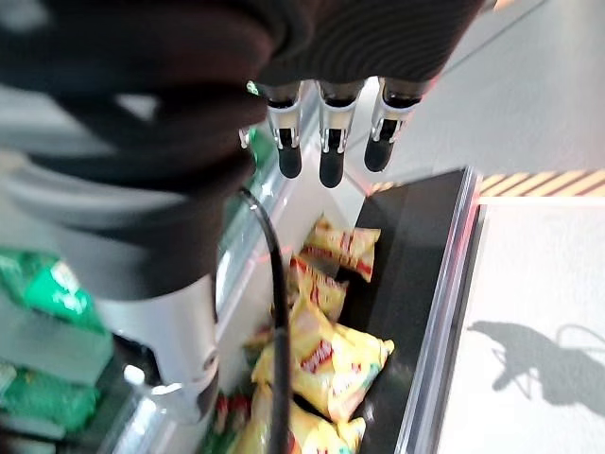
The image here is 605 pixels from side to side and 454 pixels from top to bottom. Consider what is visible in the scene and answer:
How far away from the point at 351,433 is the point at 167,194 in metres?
0.645

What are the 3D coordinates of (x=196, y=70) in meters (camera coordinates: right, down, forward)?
(-0.015, -0.028, 0.049)

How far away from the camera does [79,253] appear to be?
62mm

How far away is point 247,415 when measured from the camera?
0.608m

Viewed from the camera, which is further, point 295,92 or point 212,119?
point 295,92

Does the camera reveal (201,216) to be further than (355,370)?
No

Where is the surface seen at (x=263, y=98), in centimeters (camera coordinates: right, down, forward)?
(-0.6, -3.2, 6.6)

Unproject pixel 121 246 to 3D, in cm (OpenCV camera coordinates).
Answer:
(-3.4, 0.1, 6.1)

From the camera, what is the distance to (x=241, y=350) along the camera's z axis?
0.659 m

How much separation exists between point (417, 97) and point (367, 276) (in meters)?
0.695

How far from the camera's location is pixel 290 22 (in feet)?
0.177

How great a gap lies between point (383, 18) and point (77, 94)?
0.060m

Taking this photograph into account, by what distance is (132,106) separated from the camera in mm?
47

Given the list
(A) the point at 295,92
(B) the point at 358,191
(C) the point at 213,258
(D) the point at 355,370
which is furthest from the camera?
(B) the point at 358,191

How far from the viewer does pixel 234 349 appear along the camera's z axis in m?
0.649

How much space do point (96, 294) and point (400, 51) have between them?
0.093m

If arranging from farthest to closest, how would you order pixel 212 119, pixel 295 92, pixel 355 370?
pixel 355 370 → pixel 295 92 → pixel 212 119

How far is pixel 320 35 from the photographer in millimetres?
65

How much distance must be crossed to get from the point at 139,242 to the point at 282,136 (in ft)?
0.401

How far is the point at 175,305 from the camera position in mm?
74

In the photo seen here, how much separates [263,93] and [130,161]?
0.097 metres

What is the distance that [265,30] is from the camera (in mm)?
54

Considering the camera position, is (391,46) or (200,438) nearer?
(391,46)
